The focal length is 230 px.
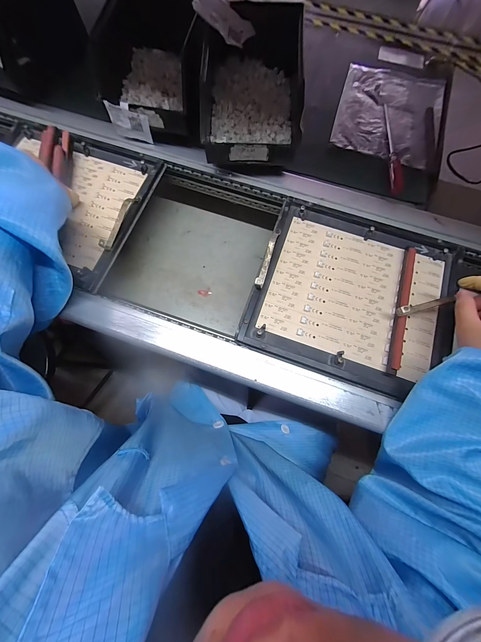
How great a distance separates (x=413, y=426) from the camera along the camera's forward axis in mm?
287

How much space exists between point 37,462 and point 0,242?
22.4 centimetres

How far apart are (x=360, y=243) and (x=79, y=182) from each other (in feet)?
1.661

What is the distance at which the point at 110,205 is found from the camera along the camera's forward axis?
0.405 m

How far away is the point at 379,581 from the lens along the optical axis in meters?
0.207

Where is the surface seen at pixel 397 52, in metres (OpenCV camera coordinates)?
(0.357, -0.611, 0.524)

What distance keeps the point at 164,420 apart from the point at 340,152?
22.92 inches

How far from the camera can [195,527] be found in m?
0.184

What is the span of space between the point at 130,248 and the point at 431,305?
548 millimetres

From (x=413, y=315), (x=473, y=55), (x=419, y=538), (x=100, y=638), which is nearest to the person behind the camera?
(x=100, y=638)

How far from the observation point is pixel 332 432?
50.5cm

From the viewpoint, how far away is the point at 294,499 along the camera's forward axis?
0.278 meters

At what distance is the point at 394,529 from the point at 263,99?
64.5cm

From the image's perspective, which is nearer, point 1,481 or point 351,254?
point 1,481

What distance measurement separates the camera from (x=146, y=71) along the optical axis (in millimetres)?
417

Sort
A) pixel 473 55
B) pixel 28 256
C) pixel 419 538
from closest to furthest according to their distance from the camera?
pixel 419 538 < pixel 28 256 < pixel 473 55

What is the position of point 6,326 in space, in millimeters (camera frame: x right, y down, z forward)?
(-218, 5, 214)

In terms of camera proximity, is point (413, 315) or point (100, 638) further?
point (413, 315)

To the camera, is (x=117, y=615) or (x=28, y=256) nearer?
(x=117, y=615)

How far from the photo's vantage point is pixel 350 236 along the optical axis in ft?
1.286

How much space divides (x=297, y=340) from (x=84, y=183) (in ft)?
1.522

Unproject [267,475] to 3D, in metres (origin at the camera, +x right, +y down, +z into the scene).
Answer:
(0.036, 0.202, 0.301)

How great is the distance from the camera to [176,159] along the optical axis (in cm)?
42.4
